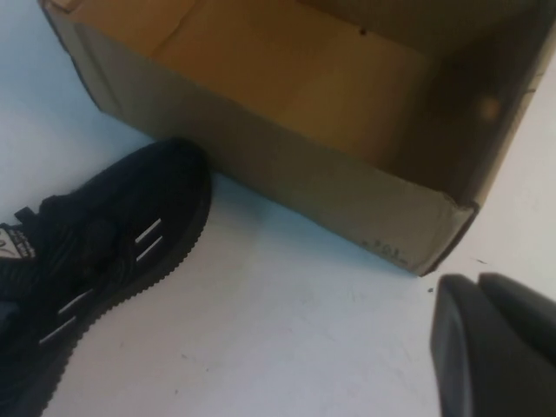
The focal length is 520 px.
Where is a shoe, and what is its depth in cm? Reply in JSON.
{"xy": [105, 244], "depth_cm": 34.7}
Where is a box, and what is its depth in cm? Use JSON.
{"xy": [287, 174], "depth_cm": 36.7}
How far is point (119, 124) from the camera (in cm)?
46.8
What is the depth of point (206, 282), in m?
0.402
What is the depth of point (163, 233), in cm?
37.4
